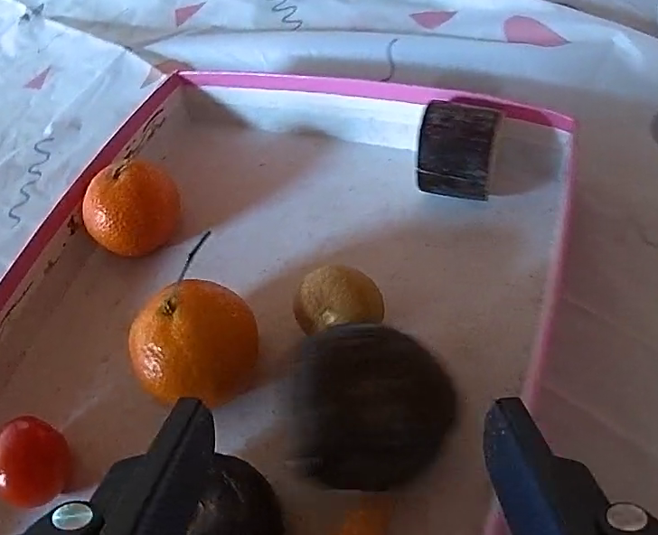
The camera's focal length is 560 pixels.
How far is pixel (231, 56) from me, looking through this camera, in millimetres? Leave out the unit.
293

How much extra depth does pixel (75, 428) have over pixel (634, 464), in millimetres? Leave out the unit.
38

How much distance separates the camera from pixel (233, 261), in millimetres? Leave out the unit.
210

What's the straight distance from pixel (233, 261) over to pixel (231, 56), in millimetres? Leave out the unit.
144

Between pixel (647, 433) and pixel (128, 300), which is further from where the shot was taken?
pixel (128, 300)

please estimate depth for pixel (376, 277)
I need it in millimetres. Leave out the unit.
194

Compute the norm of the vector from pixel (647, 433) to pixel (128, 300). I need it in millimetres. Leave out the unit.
189

